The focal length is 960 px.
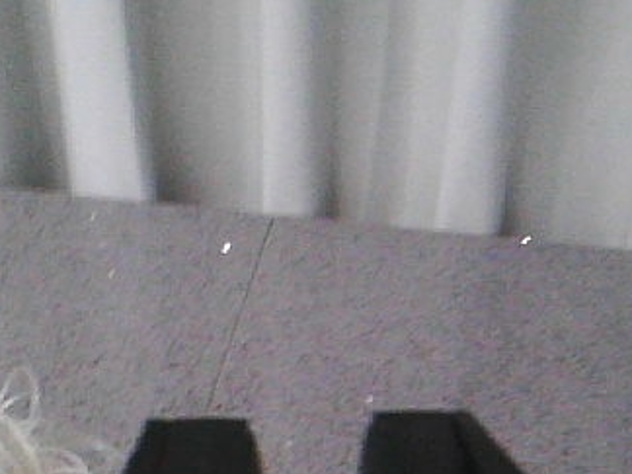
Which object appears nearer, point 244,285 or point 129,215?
point 244,285

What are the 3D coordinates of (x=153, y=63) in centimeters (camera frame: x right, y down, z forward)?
(-11.7, -12.5, 68.6)

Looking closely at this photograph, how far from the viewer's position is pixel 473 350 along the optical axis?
0.61 metres

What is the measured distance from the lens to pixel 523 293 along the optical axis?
25.91 inches

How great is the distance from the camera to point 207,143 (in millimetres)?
734

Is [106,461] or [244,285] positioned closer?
[106,461]

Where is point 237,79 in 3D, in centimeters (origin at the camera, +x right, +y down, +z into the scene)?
(-5.7, -11.5, 69.4)

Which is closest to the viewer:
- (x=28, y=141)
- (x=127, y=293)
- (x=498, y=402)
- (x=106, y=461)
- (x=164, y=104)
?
(x=106, y=461)

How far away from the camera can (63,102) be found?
71.3 cm

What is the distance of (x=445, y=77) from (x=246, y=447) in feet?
1.93

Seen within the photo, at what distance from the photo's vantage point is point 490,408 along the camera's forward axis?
56.4 centimetres

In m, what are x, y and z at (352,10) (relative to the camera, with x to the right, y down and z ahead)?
(0.024, -0.153, 0.649)

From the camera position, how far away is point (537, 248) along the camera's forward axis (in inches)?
27.68

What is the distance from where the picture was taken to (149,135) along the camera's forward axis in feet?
2.34

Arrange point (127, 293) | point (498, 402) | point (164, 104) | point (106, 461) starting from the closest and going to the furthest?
point (106, 461), point (498, 402), point (127, 293), point (164, 104)

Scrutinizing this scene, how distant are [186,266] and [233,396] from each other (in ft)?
0.45

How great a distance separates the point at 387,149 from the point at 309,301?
0.466 feet

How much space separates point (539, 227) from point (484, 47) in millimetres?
163

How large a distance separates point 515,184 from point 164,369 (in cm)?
30.0

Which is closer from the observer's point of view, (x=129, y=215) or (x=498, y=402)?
(x=498, y=402)

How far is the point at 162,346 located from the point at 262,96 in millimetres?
193

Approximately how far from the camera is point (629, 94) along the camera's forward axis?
0.67m

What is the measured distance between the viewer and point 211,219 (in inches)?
28.56
